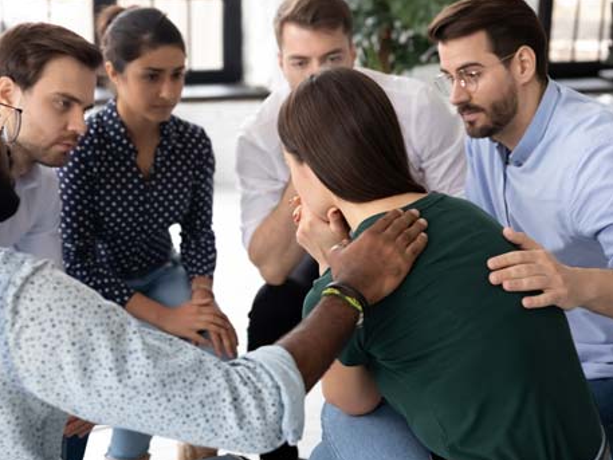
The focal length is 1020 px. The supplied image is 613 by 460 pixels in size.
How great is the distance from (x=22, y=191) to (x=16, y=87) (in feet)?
0.79

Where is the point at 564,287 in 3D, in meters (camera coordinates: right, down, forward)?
(0.40, 0.09, 1.60)

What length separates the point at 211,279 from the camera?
117 inches

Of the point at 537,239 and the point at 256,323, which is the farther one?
the point at 256,323

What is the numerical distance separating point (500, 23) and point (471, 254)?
3.07 feet

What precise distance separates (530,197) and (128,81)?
117 cm

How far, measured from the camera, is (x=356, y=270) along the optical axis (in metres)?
1.50

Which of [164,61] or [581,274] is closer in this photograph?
[581,274]

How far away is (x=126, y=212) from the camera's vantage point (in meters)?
2.79

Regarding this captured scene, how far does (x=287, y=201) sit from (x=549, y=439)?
1388mm

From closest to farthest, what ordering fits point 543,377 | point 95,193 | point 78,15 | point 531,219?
point 543,377
point 531,219
point 95,193
point 78,15

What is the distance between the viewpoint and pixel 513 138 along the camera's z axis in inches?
92.4

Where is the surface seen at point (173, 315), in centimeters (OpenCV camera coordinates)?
(-36, 23, 277)

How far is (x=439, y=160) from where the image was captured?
2.77 meters

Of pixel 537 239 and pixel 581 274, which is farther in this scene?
pixel 537 239

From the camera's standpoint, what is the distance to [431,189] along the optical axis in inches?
110

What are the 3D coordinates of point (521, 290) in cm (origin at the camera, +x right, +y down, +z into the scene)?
(32, 9, 154)

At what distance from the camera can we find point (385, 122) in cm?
163

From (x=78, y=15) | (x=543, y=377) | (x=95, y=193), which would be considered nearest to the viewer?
(x=543, y=377)

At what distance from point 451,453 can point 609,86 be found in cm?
607

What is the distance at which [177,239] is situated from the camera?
5417 millimetres

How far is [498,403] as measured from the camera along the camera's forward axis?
1.49 metres

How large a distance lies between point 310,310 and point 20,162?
3.56ft
